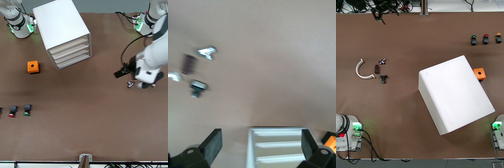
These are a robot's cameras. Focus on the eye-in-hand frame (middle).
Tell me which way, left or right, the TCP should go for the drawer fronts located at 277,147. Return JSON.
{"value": "right"}
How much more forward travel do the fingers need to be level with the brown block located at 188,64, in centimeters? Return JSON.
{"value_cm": 28.7}
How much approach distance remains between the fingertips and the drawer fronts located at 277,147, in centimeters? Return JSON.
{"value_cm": 38.4}
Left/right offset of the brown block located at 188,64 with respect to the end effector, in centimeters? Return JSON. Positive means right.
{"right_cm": -25.7}
